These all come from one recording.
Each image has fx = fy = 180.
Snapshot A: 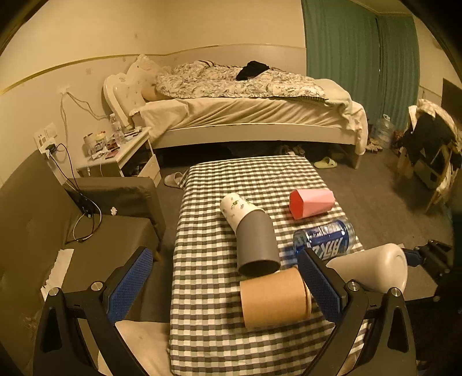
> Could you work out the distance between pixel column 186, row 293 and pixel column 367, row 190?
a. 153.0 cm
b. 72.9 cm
a
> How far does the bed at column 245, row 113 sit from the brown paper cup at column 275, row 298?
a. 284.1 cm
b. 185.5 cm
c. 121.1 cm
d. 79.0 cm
c
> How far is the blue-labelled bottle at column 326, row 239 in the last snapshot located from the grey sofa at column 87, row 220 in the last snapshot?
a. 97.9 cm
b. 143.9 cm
a
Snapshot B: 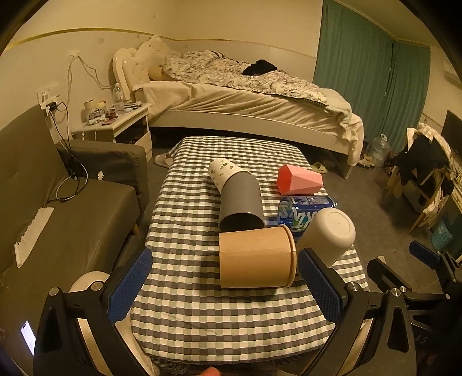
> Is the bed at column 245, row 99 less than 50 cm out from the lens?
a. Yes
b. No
b
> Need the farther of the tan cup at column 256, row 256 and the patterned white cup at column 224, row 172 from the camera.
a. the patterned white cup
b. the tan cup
a
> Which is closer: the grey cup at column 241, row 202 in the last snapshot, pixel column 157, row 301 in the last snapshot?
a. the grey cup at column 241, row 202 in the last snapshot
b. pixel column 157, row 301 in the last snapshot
b
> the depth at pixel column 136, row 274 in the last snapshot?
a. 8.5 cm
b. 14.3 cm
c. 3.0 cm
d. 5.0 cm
a
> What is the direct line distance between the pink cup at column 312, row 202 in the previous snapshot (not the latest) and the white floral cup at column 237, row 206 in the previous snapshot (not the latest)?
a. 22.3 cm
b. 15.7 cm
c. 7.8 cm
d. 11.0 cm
b
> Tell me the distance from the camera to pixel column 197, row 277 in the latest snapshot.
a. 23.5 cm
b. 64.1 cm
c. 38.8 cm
a
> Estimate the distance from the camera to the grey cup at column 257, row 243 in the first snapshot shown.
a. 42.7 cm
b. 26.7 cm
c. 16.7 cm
b
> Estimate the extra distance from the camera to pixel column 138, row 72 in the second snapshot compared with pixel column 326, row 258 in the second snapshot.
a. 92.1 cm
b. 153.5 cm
a
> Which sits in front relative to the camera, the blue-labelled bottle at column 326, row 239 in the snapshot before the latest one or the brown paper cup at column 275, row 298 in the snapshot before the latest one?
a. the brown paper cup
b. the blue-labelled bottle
a
